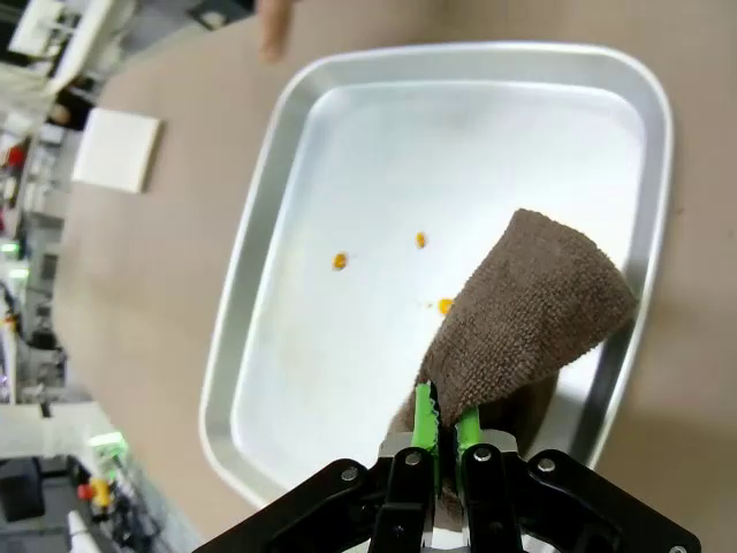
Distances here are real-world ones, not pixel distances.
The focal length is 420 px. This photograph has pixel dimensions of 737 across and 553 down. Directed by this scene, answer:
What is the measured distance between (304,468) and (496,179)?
0.813 feet

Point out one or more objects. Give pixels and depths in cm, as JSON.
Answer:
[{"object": "cloth", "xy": [523, 311], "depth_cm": 11.5}]

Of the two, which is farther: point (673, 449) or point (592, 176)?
point (592, 176)

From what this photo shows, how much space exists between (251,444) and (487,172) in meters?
0.285

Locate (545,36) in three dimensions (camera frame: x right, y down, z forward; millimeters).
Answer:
(120, -165, 222)

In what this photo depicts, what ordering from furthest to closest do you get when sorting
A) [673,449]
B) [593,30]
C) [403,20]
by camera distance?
[403,20]
[593,30]
[673,449]

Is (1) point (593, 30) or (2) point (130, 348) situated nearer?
(1) point (593, 30)

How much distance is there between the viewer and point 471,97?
0.823 feet

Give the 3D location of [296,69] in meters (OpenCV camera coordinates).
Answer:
(-0.062, -0.207, 0.357)

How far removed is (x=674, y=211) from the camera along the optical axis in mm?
175

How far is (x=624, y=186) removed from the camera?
0.192m

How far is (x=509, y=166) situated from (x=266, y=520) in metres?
0.225

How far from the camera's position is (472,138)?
0.249 m

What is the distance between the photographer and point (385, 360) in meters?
0.270

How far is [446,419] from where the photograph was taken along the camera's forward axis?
11.6cm

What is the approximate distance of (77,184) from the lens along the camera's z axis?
0.761 metres

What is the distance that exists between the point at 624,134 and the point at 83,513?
1262 mm

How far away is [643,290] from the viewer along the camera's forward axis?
173mm
